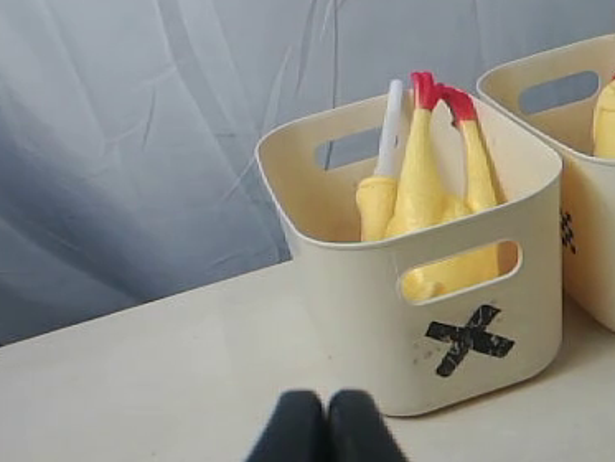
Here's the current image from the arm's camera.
(1) Quick one: the spot at [530, 311] nearer the lens than the spot at [139, 360]? Answer in JSON.
Solution: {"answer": true}
(2) Which is nearer to the camera, would you say: the spot at [262, 208] or the spot at [421, 113]? Answer in JSON.
Solution: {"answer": "spot at [421, 113]"}
(3) Work out how far the spot at [55, 411] is from the camera's viewpoint. [cm] Answer in JSON.
Solution: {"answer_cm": 63.9}
(4) How do the spot at [249, 294] and the spot at [320, 386] compare, which is closer to the camera? Answer in JSON.
Solution: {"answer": "spot at [320, 386]"}
(5) Kindly provide the distance between the spot at [320, 386] and the spot at [249, 294]. [cm] Answer in JSON.
Solution: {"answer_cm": 16.3}
(6) How far apart are the spot at [139, 360] and the spot at [421, 113] in real space, point to point in cm? Answer in JSON.
Solution: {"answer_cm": 30.7}
(7) Tell me how far it is between the spot at [55, 411] and the spot at [262, 208]. [cm] Answer in JSON.
Solution: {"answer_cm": 35.9}
